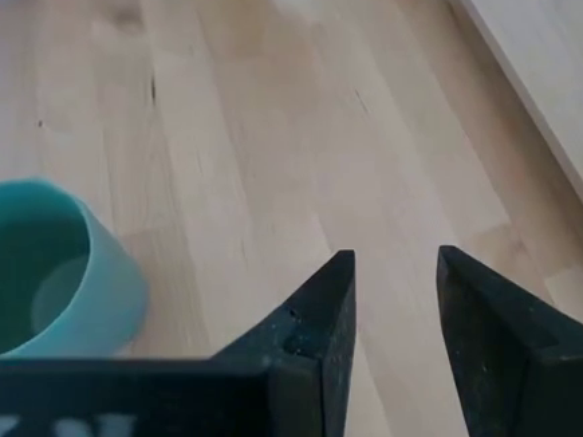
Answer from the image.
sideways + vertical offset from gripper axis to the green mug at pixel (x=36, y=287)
left: 21.4 centimeters, down: 9.3 centimeters
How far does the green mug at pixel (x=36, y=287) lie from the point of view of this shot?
27.6 centimeters
